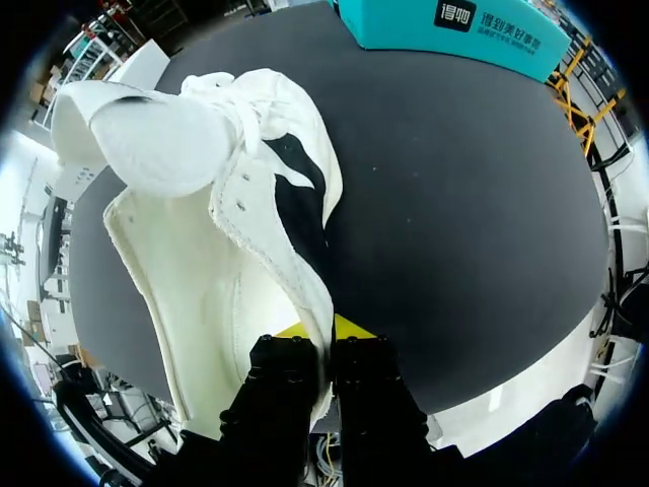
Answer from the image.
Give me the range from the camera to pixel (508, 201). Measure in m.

Approximately 0.149 meters.

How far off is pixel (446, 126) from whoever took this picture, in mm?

Approximately 167 millimeters.

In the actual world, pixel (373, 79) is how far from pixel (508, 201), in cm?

Approximately 19.0 centimeters.

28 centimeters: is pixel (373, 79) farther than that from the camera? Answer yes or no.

No.

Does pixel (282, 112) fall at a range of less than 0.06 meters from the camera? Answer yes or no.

No.

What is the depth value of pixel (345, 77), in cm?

Approximately 19.0 centimeters.

